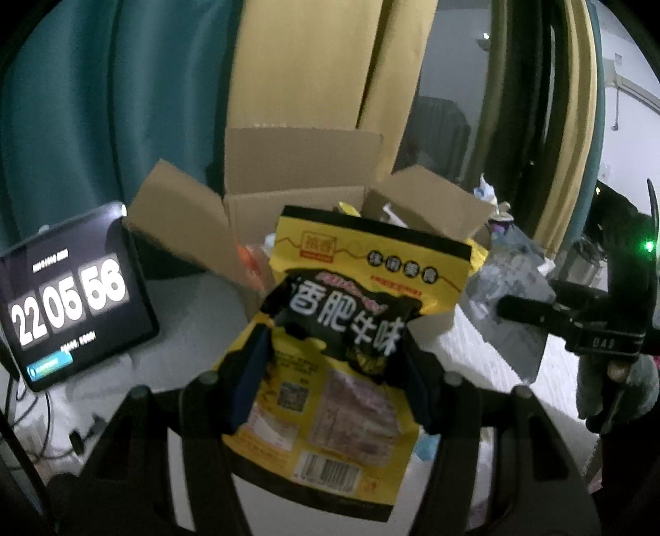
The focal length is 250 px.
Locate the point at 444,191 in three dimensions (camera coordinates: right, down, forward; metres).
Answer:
(0.199, -0.131, 0.391)

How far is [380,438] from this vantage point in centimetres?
8.7

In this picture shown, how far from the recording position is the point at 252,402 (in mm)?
83

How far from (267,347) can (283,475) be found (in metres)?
0.061

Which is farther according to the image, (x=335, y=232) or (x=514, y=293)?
(x=514, y=293)

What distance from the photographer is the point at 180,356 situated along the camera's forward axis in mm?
261

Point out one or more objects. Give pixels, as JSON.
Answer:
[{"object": "tablet", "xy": [70, 297]}]

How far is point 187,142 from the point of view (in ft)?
0.989

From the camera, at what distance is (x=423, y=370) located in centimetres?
7.9

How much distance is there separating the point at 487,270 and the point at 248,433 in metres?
0.195

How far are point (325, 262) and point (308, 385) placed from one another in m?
0.062

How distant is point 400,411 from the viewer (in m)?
0.090

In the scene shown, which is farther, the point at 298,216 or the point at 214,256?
the point at 214,256

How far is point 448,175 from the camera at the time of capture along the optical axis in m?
0.983

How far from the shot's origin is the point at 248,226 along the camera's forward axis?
15.64 inches

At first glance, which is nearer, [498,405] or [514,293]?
[498,405]

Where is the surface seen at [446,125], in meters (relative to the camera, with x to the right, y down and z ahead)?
(0.476, -0.571, 0.828)

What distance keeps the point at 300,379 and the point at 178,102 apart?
1.207 ft
